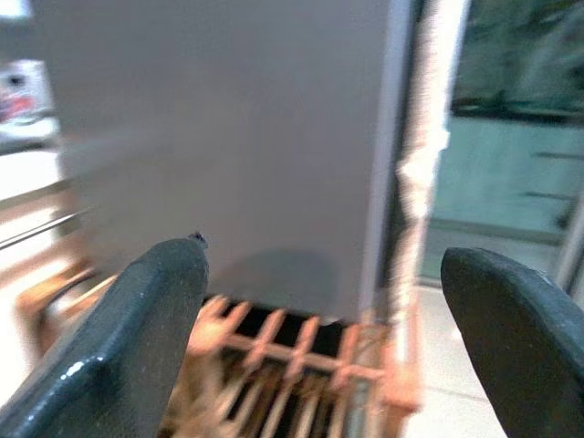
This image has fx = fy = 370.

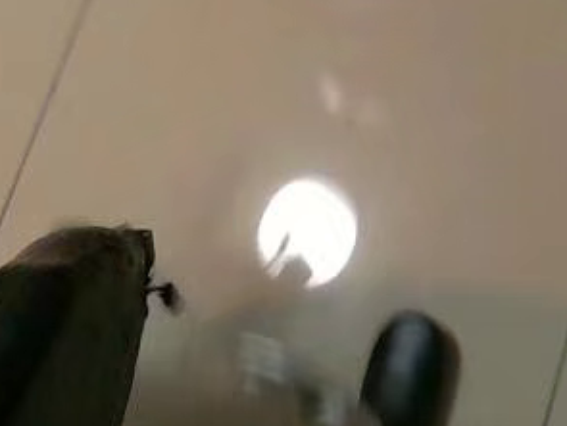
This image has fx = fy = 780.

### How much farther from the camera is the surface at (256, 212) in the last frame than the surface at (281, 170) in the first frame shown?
35.0 centimetres

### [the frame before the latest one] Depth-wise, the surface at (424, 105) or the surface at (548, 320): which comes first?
the surface at (548, 320)

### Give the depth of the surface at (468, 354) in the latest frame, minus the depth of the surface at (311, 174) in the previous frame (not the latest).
28.1 centimetres

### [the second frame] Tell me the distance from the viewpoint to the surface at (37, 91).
81.4 centimetres

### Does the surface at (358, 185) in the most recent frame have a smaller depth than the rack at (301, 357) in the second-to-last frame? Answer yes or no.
no

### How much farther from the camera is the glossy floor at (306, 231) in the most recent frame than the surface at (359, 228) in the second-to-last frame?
33.1 centimetres

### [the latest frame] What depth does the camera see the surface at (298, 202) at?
71.1 centimetres

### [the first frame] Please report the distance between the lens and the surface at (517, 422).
7.2 centimetres

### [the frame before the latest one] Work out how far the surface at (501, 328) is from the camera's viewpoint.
7.5 centimetres

